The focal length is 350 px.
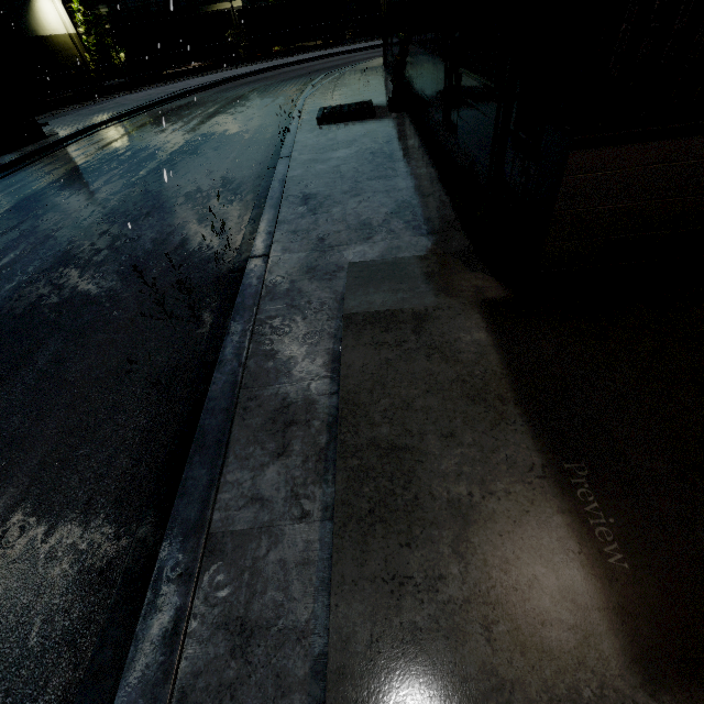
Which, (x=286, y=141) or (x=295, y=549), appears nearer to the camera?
(x=295, y=549)

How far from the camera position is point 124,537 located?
9.53 ft

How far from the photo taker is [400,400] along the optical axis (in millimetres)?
2949

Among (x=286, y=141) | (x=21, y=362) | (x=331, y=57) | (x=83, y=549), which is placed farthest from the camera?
(x=331, y=57)

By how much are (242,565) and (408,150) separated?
930 cm

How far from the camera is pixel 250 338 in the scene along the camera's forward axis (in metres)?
4.14

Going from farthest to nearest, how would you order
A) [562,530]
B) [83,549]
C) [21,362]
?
1. [21,362]
2. [83,549]
3. [562,530]

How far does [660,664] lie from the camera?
166cm

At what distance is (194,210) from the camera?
823 centimetres

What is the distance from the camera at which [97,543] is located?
289 cm

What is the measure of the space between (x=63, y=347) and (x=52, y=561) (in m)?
3.19

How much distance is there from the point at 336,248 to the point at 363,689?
502 cm

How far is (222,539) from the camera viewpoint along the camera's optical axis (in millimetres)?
2541

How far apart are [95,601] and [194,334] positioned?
9.90 feet

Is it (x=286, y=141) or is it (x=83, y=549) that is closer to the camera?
(x=83, y=549)

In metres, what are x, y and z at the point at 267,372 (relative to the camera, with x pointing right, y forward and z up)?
(-0.89, 3.71, -0.21)

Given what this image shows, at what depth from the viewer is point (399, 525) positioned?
2.25m

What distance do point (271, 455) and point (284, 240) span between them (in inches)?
160

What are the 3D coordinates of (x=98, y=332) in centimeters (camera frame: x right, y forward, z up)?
(-367, 509, 28)

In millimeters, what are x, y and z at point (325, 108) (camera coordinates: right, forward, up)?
(-1003, 13102, 9069)

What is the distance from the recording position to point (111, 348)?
4789 mm

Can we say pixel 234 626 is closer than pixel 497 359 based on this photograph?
Yes

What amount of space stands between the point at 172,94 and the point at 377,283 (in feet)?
97.3
